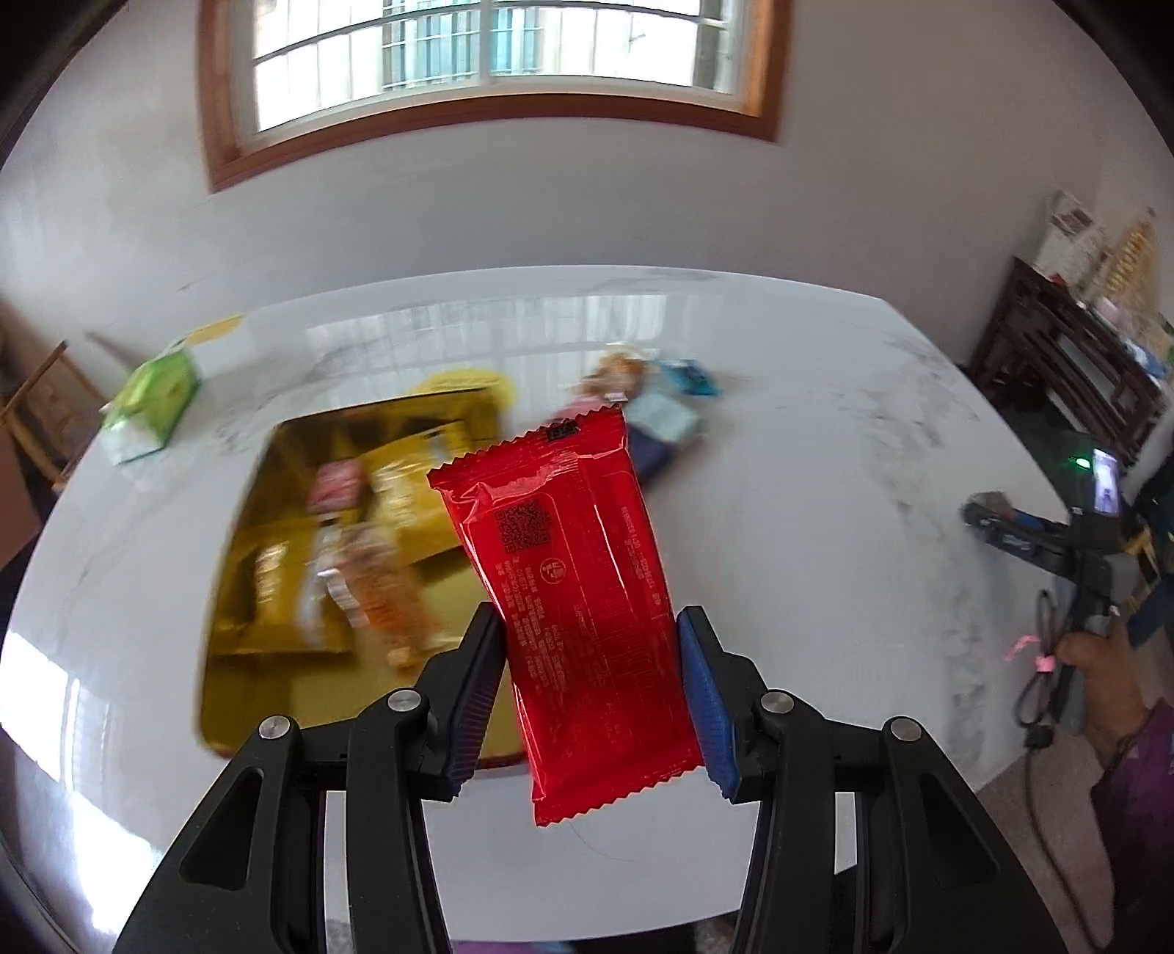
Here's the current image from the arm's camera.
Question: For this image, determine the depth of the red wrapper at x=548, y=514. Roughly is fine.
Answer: 0.12 metres

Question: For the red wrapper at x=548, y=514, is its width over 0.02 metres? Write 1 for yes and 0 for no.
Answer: 1

